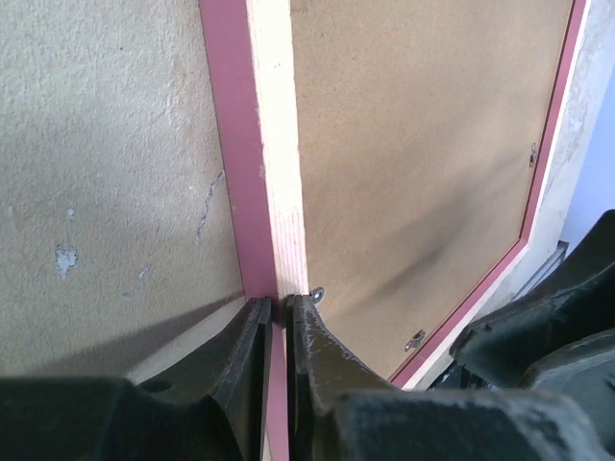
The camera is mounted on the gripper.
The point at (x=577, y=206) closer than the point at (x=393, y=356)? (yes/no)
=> no
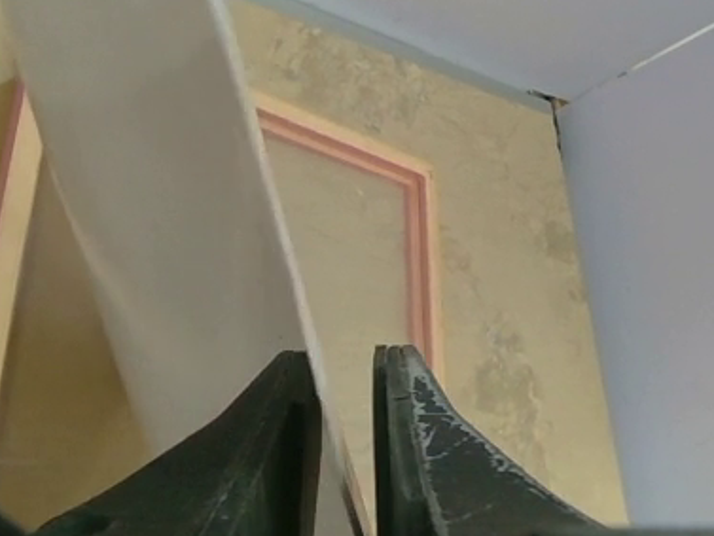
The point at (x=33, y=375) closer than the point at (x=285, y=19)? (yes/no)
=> yes
